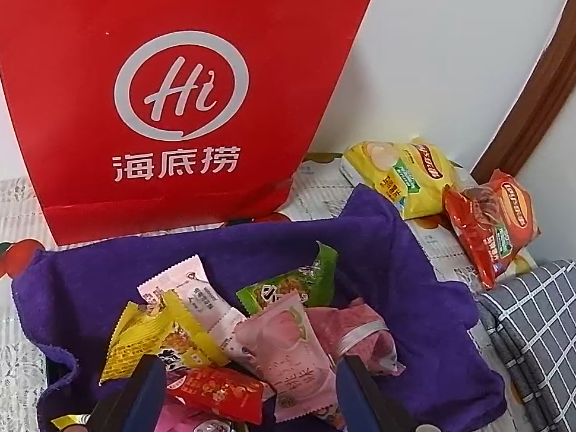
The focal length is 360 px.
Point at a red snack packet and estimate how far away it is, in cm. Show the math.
Position in the image: (228, 394)
Opposite edges: (179, 378), (261, 404)
Apparent size = sqrt((261 - 179)^2 + (404 - 378)^2) = 86 px
Physical size: about 4.9 cm
Depth = focal length * physical size / apparent size = 360 * 4.9 / 86 = 20.5 cm
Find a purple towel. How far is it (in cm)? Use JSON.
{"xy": [70, 298], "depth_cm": 25.2}
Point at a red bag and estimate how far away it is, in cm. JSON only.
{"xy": [173, 46], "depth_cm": 17.5}
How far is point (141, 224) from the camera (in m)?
0.311
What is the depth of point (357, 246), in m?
0.333
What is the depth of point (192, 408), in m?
0.189
